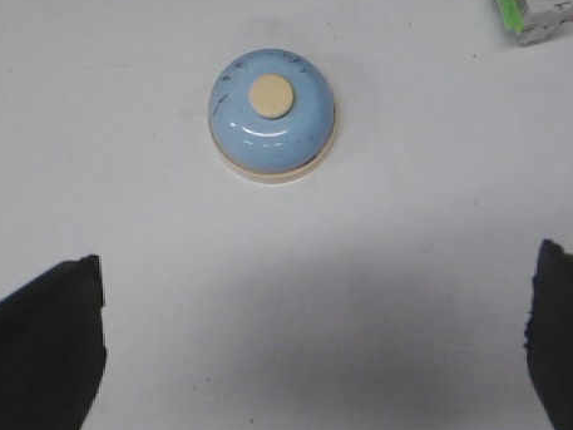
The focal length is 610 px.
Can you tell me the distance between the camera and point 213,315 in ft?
0.968

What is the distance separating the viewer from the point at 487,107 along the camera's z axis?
0.305m

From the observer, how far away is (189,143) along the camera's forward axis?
30.7cm

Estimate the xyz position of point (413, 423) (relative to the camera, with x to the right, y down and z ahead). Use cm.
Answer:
(5.7, 9.3, 28.5)

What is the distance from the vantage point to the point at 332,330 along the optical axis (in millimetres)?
293

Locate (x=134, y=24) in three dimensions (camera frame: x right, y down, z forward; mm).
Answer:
(-79, -99, 317)

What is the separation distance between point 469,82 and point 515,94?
2.4 cm

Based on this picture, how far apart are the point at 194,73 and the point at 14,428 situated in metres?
0.253

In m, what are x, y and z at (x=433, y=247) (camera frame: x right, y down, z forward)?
(0.071, 0.016, 0.297)

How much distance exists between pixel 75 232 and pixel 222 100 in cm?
9.6

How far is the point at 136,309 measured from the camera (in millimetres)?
296

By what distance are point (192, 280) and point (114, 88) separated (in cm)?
10.5

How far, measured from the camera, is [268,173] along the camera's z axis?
290mm

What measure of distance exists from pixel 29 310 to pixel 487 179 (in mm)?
255

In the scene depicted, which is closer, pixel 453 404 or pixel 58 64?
pixel 453 404

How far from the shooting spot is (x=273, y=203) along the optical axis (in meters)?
0.302

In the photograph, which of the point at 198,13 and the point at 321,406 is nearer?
the point at 321,406

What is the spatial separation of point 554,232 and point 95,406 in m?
0.227

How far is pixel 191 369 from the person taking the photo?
29.2 centimetres

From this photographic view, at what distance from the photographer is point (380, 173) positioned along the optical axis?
0.303 metres
